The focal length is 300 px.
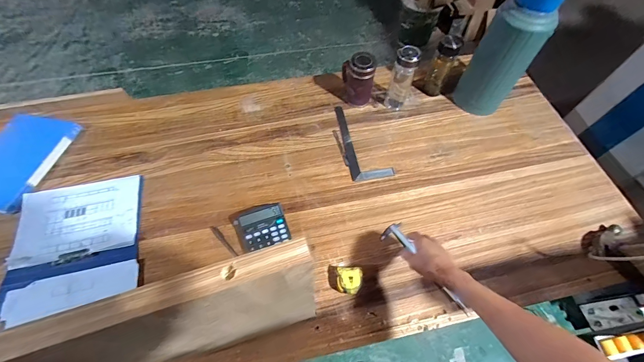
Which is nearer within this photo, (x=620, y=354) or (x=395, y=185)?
(x=620, y=354)

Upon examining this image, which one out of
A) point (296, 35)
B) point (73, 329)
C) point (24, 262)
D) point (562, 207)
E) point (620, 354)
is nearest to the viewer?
point (73, 329)

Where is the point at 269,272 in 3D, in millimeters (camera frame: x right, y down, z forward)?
(-36, 63, 204)

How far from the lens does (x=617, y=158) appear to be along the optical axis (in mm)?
1217

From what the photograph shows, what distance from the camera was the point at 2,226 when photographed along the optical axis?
2.590 feet

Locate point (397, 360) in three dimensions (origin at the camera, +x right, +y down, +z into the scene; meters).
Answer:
(0.335, 0.801, 1.324)

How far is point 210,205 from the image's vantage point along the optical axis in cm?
82.2

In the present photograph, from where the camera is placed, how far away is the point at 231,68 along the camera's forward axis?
224.7cm

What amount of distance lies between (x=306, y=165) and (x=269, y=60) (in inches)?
67.38

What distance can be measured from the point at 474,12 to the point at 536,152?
173.5 centimetres

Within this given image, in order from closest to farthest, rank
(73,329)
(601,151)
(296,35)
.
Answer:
(73,329), (601,151), (296,35)

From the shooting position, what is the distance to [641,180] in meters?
1.18

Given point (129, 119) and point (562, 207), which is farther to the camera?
point (129, 119)

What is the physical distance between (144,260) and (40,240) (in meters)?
0.29

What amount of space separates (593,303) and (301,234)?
1510 mm

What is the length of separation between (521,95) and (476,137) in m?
0.27

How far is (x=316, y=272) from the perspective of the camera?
0.73 meters

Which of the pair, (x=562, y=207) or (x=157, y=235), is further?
(x=562, y=207)

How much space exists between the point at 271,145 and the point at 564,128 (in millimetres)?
993

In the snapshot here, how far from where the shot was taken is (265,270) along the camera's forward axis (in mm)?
204

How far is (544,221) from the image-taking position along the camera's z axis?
85.5cm

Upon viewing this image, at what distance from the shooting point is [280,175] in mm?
868

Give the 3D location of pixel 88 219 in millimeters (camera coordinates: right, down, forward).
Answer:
(-628, 104, 798)
